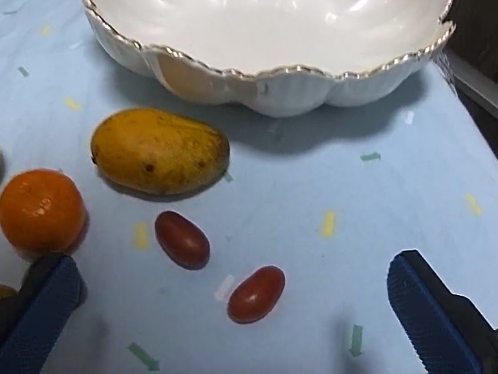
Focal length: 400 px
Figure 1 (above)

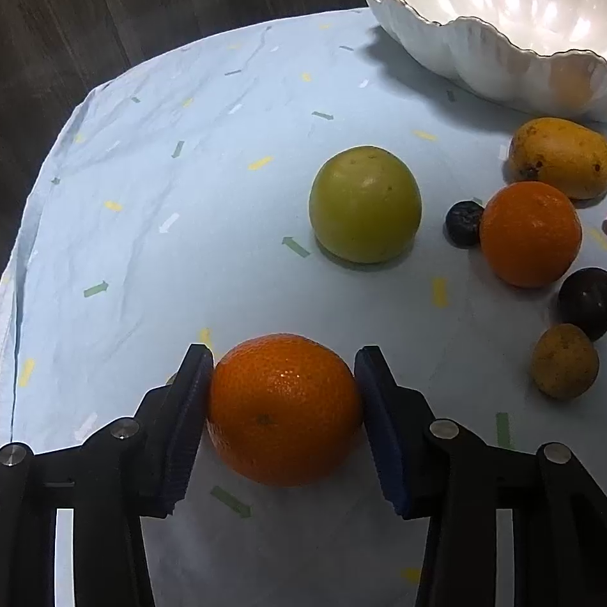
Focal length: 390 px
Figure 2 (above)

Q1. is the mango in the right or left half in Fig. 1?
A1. left

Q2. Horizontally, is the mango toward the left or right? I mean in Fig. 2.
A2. right

